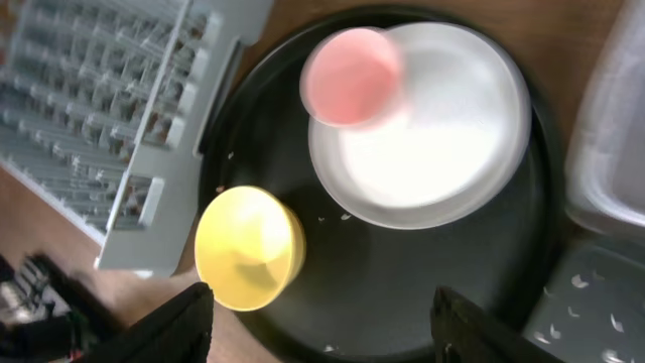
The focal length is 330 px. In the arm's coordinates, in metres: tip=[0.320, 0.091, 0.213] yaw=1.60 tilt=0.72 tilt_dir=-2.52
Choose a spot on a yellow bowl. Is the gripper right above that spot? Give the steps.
Yellow bowl: pixel (249, 240)
Spot straight below the gripper: (429, 253)
Gap right in the image ≈ -0.192 m
Gap up in the image ≈ 0.007 m
Image right, in the arm's axes = (cos(yaw), sin(yaw)) = (cos(1.60), sin(1.60)) = (-0.029, 1.000)
Image up, in the arm's axes = (-sin(yaw), cos(yaw)) = (-1.000, -0.029)
Move = gap right × image right + gap up × image up = -0.192 × (-0.029, 1.000) + 0.007 × (-1.000, -0.029) = (-0.001, -0.192) m
Goal = tip + move = (0.320, 0.091) + (-0.001, -0.192) = (0.319, -0.101) m
Distance to move = √((-0.001)² + (-0.192)²) = 0.192 m
Lined up (within 0.02 m)? 0.192 ≥ 0.02, so no
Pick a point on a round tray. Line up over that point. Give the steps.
Round tray: pixel (348, 316)
Spot straight below the gripper: (429, 253)
Gap right in the image ≈ -0.078 m
Gap up in the image ≈ -0.063 m
Image right, in the arm's axes = (cos(yaw), sin(yaw)) = (cos(1.60), sin(1.60)) = (-0.029, 1.000)
Image up, in the arm's axes = (-sin(yaw), cos(yaw)) = (-1.000, -0.029)
Move = gap right × image right + gap up × image up = -0.078 × (-0.029, 1.000) + (-0.063) × (-1.000, -0.029) = (0.065, -0.076) m
Goal = tip + move = (0.320, 0.091) + (0.065, -0.076) = (0.385, 0.015) m
Distance to move = √(0.065² + (-0.076)²) = 0.100 m
Lined up to begin with (within 0.02 m)? 0.100 ≥ 0.02, so no
